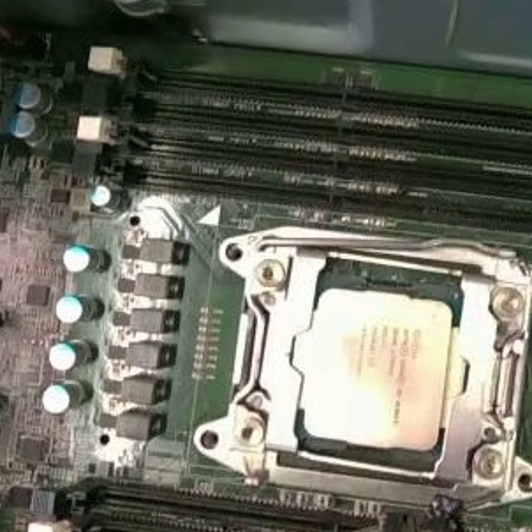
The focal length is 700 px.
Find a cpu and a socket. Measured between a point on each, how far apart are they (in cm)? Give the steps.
Cpu: at (370, 367), depth ≈ 20.2 cm
Socket: at (509, 418), depth ≈ 20.2 cm
Gap in the image plane ≈ 4.3 cm
Depth gap = 20.2 - 20.2 = 0.0 cm
Total distance = sqrt(gap in the image plane^2 + depth gap^2) = sqrt(4.3^2 + 0.0^2) = 4.3 cm
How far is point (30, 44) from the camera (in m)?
0.217
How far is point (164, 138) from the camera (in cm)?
21.1
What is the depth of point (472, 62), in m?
0.209
